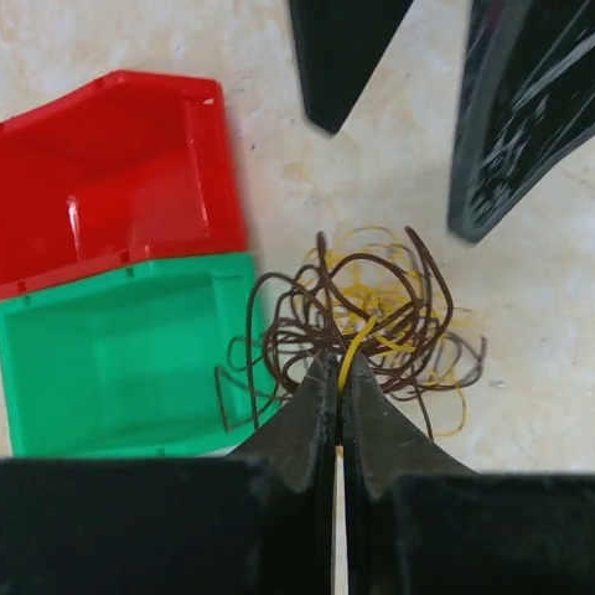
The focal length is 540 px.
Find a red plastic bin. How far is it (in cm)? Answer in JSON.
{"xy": [104, 191], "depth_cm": 43.2}
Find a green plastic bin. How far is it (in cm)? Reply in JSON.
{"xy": [112, 340], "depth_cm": 43.0}
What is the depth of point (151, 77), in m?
0.342
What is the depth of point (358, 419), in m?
0.094
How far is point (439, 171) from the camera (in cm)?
34.4
